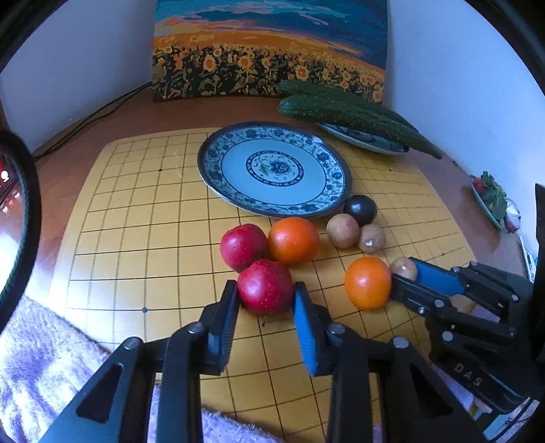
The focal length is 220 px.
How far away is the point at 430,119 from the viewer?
40.2 centimetres

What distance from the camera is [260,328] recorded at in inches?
4.64

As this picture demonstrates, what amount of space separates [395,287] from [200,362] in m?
0.133

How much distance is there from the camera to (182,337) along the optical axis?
66 mm

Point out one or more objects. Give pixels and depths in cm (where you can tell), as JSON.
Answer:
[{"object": "yellow grid board", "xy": [139, 217], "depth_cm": 15.1}, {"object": "empty blue-patterned plate", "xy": [273, 168], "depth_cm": 20.5}, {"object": "purple towel", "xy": [44, 361]}]

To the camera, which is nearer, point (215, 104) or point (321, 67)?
point (215, 104)

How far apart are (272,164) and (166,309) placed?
0.161m

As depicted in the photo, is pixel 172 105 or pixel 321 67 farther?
pixel 321 67

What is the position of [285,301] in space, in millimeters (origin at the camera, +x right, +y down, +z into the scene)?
(7, 41, 104)

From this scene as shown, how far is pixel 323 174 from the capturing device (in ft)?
0.698

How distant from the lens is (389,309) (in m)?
0.137

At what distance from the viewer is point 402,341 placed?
63 mm

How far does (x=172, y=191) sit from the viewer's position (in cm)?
17.2

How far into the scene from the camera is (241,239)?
0.121 metres

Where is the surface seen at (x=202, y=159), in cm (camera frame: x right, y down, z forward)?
(-6.3, -5.6, 18.1)

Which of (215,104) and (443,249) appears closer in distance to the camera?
(443,249)

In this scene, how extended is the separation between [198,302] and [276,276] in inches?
2.16

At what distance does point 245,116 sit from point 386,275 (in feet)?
0.901
